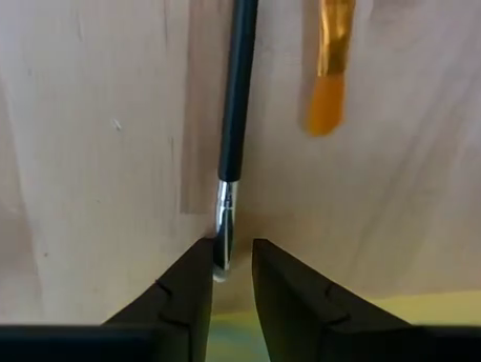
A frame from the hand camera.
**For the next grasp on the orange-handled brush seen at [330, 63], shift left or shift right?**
Right, judging by the image.

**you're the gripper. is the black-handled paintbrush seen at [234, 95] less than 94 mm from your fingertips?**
yep

